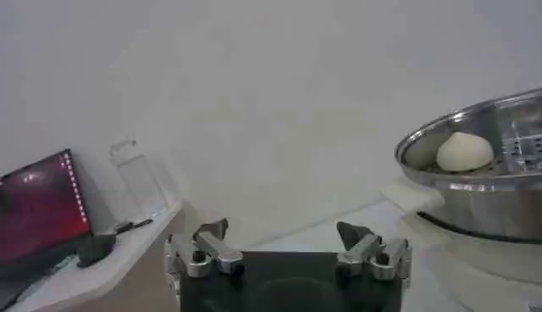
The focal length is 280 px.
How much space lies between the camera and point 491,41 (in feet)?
2.093

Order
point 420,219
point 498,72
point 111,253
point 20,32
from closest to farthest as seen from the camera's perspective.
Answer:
point 420,219
point 111,253
point 498,72
point 20,32

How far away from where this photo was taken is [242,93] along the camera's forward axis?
0.713 m

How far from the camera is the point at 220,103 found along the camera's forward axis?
0.722 m

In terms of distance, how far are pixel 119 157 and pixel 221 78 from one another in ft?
1.034

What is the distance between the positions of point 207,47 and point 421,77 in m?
0.529

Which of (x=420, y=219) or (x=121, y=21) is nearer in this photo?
(x=420, y=219)

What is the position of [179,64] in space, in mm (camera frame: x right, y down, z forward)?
(-226, -232, 707)

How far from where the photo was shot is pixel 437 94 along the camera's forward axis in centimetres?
68.0

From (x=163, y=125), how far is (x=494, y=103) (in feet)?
2.363

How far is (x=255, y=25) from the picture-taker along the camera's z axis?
2.196ft

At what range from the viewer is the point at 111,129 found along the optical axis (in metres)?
0.762

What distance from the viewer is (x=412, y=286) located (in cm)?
46.4

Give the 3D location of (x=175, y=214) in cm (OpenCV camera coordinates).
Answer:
(-24.8, 15.3, 74.0)

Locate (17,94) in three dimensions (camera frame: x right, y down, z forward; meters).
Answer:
(-0.688, -0.169, 0.759)

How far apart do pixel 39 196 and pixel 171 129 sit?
0.435 metres

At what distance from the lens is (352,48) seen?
666mm

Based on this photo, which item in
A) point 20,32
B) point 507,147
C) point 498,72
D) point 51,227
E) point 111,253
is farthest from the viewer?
point 51,227

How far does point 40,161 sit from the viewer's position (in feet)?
2.581

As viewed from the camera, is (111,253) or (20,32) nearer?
(111,253)

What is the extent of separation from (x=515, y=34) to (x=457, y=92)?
161 mm

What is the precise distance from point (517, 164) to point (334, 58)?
421 millimetres

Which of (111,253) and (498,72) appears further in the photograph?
(498,72)
